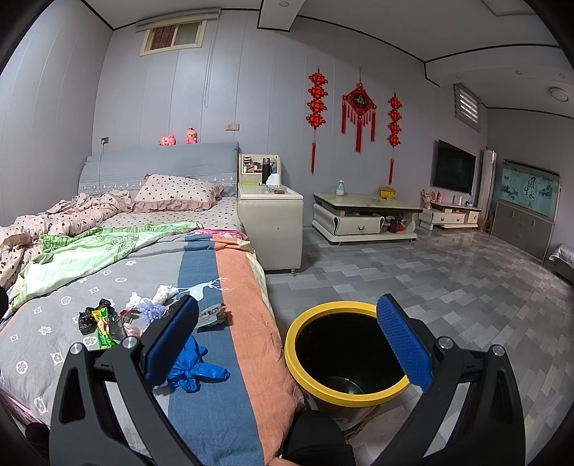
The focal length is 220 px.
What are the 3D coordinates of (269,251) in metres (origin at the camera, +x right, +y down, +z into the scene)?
(-0.134, 0.132, 1.598)

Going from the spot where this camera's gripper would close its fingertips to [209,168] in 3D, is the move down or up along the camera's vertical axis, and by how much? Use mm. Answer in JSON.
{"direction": "up", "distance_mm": 687}

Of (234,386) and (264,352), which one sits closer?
(234,386)

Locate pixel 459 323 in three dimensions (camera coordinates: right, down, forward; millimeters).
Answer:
(1149, 611, 1059)

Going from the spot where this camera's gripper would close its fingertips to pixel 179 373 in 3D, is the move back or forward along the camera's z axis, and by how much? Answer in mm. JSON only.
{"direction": "forward", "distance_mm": 144}

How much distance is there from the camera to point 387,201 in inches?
103.83

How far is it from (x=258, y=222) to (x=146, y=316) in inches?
45.53

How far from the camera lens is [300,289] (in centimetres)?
150.9

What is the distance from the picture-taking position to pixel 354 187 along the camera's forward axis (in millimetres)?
2875

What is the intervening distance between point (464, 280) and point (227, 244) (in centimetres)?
210.8

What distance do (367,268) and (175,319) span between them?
75.92 inches

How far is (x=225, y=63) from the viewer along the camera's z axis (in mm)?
1988

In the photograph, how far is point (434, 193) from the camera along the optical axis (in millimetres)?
3251

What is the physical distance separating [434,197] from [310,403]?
399.9 cm

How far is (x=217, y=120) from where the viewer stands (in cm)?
222.0

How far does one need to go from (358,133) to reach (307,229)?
1480 mm

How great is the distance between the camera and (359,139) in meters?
2.668

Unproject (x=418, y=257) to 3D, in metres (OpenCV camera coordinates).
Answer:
(1.407, 0.266, 2.076)

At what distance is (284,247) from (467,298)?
1606mm

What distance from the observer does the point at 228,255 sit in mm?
767

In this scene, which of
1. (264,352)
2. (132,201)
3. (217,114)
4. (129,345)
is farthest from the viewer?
(217,114)

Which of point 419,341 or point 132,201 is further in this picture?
point 132,201

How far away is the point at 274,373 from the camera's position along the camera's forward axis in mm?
333

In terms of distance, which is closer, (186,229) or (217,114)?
(186,229)

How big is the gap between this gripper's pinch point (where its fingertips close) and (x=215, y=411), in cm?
27.1

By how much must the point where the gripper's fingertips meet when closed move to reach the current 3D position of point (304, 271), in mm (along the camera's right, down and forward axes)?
(124, 271, 1625)

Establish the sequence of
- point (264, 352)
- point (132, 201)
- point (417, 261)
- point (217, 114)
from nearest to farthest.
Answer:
point (264, 352) → point (132, 201) → point (417, 261) → point (217, 114)
